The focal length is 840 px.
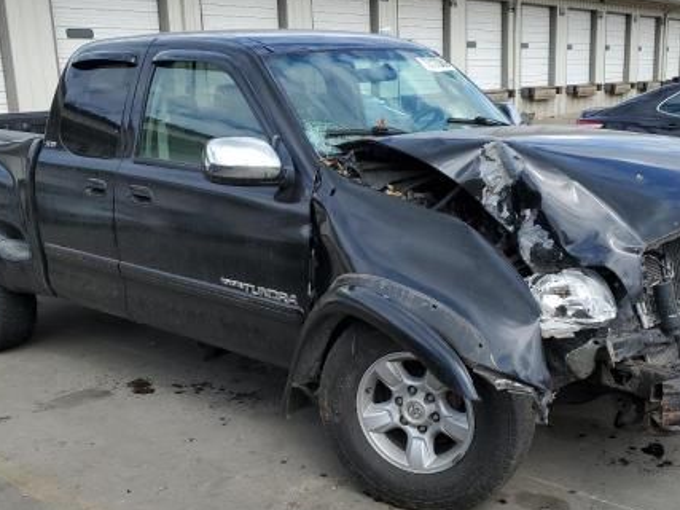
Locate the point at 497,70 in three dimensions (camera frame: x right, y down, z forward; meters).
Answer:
(4.33, -5.05, 23.15)

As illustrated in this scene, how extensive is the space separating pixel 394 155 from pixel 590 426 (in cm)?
170

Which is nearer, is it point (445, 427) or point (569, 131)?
point (445, 427)

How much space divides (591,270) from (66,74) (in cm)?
330

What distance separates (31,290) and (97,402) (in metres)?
0.95

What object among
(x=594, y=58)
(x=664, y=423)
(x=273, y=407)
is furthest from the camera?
(x=594, y=58)

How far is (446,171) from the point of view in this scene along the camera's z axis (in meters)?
3.23

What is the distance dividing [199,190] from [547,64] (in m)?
23.3

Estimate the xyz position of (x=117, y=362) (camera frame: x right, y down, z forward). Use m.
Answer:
(-1.39, 0.67, 5.21)

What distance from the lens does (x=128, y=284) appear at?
4424 mm

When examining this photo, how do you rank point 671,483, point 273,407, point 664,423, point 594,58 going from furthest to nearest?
point 594,58
point 273,407
point 671,483
point 664,423

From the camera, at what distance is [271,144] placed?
366cm

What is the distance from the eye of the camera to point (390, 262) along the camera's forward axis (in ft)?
10.5

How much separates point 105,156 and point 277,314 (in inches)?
57.7

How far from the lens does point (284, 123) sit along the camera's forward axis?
3672mm

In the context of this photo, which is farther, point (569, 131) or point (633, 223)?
point (569, 131)

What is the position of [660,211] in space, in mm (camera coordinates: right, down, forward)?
(1224, -167, 3217)

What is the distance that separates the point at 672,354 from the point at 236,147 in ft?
6.31

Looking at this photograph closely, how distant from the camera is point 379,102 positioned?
4.10 m

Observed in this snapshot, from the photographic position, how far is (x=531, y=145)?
3305 mm

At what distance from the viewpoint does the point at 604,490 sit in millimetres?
3464

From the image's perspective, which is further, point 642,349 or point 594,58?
point 594,58

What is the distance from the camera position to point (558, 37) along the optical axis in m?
25.4
